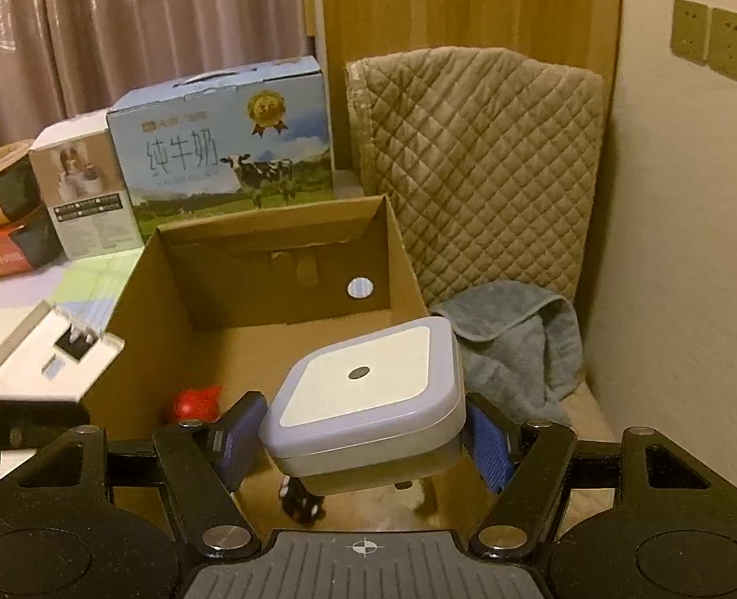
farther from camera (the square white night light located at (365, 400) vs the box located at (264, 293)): box
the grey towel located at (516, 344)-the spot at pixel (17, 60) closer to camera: grey towel located at (516, 344)
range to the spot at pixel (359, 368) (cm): 14
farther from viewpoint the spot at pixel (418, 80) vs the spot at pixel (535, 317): spot at pixel (535, 317)
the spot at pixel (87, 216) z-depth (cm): 56
